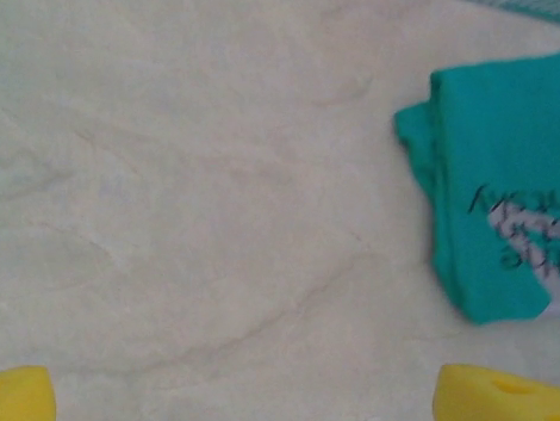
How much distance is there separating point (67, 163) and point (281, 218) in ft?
0.46

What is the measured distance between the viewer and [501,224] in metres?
0.32

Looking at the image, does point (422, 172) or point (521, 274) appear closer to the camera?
point (521, 274)

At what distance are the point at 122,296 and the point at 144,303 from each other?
0.01 m

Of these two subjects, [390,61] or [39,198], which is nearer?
[39,198]

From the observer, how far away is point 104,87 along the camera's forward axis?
0.992ft

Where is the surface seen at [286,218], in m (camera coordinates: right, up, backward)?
(0.004, -0.006, -0.309)

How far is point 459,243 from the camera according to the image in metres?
0.32

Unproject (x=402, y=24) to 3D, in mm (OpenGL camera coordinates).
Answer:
(106, 163, -420)

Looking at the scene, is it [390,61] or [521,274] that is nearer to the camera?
[521,274]

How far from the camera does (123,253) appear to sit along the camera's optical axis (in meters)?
0.27

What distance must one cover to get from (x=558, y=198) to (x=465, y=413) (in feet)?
0.91

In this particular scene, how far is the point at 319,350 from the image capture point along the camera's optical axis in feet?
0.93

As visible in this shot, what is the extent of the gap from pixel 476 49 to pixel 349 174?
0.20 metres

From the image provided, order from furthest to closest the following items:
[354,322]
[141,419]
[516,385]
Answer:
[354,322] → [141,419] → [516,385]

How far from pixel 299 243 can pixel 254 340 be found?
6.9cm

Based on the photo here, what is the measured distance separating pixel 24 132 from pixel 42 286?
9.8 centimetres

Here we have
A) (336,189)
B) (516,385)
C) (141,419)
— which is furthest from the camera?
(336,189)

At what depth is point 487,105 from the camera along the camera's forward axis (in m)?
0.34

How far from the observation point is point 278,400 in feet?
0.86

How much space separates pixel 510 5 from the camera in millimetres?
501

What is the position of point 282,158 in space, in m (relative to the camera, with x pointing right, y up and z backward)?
(0.002, 0.036, -0.326)

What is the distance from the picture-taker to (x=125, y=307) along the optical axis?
0.26m
